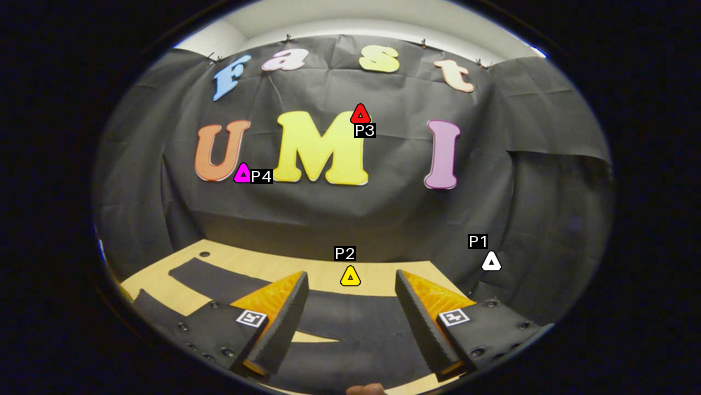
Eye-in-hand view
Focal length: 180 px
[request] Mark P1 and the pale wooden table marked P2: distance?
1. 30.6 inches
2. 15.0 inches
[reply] 1
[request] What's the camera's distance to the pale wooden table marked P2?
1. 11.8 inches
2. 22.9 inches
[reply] 2
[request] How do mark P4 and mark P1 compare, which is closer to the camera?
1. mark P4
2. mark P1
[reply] 1
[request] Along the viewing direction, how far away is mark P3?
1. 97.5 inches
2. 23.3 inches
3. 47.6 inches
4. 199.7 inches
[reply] 2
